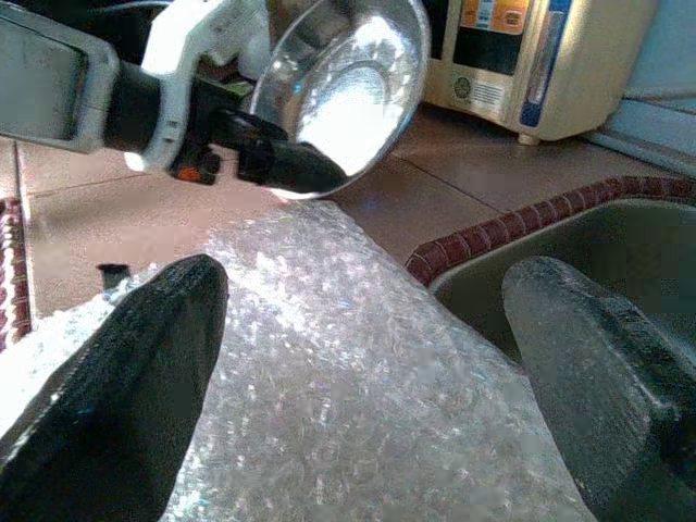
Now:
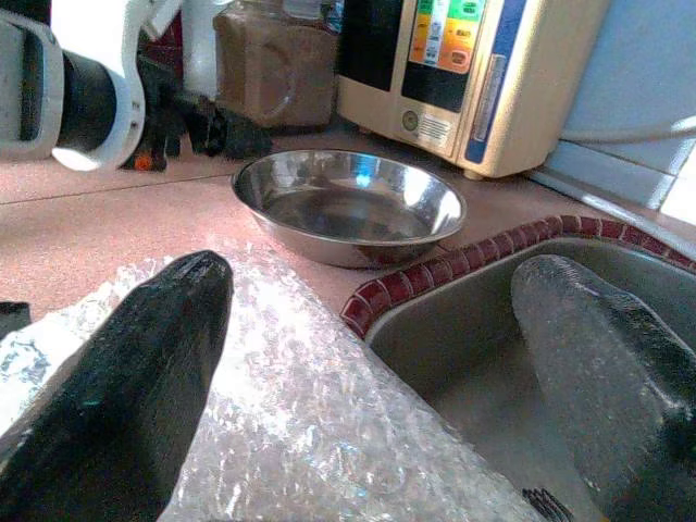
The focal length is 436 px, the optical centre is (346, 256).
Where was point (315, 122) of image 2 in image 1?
hidden
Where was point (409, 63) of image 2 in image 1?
[460, 28]
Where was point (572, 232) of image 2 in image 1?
[635, 193]
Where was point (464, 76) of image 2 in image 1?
[519, 37]
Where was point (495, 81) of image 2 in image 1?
[551, 39]
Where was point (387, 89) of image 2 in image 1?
[439, 57]
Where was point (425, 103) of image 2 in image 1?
[478, 69]
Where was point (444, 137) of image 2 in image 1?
[497, 102]
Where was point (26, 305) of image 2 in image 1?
[126, 266]
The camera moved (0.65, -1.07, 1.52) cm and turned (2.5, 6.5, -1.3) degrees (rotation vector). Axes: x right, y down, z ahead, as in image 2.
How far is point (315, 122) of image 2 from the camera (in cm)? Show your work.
In image 1: hidden, so can't triangulate
Depth ≈ 48.7 cm
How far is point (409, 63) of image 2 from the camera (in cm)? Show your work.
In image 1: (460, 28)
Lens distortion: small
With the camera's turn undone = (460, 28) rotated by (-2.5, -6.5, 1.3) degrees = (411, 59)
Disparity in y = 59 - 63 = -4 px, too small to triangulate
Depth ≈ 40.8 cm
